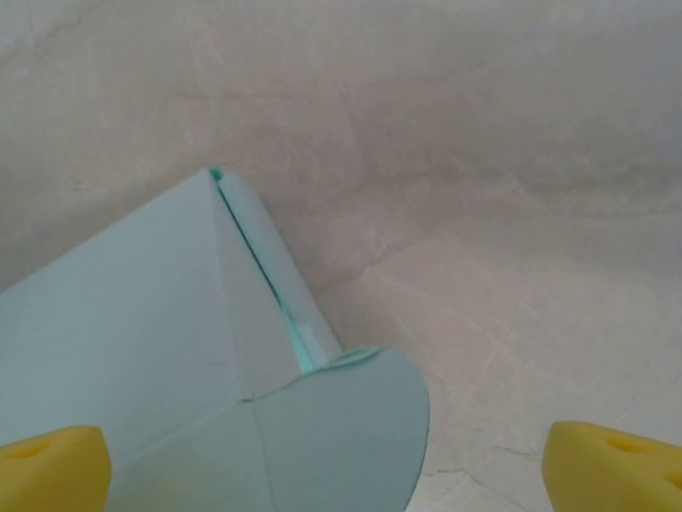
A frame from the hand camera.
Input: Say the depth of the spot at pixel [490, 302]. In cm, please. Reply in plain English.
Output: The distance from the camera to the spot at pixel [490, 302] is 20 centimetres.
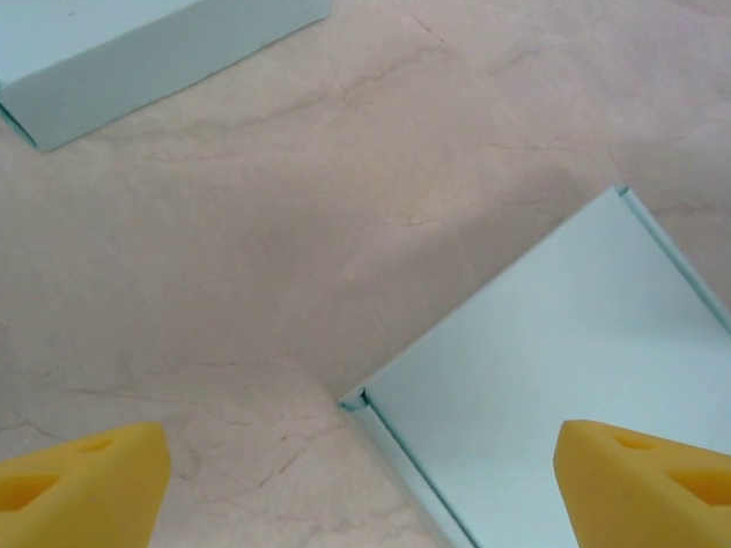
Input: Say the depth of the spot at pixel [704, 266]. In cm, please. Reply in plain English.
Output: The distance from the camera to the spot at pixel [704, 266] is 25 centimetres.
